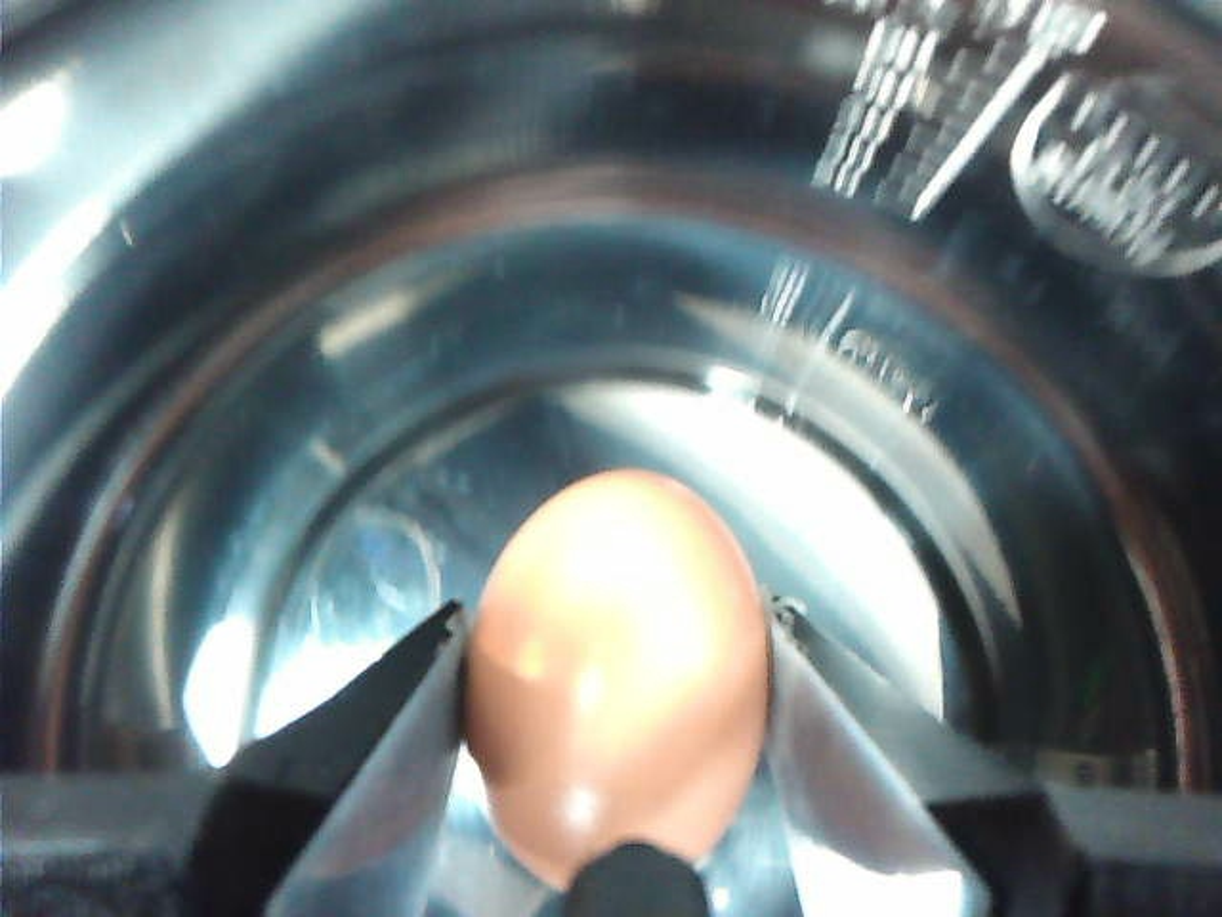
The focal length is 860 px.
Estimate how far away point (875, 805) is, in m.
0.091
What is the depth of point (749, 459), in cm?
17.0
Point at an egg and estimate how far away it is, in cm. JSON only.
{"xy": [617, 692], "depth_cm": 10.3}
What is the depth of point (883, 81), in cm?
10.6
